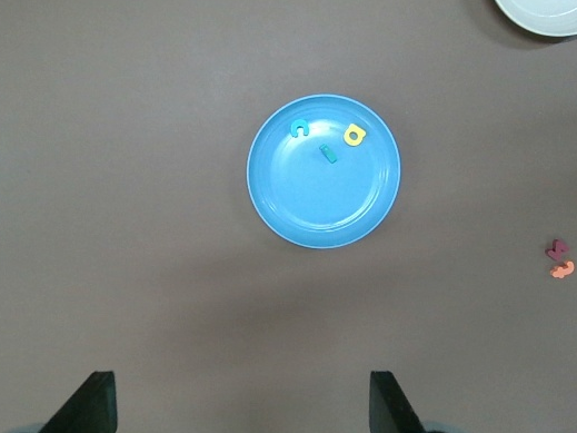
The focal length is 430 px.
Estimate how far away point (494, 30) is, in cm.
54.3
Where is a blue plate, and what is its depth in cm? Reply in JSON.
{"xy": [324, 176], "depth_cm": 57.0}
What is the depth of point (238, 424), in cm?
63.9
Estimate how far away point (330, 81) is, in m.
0.555
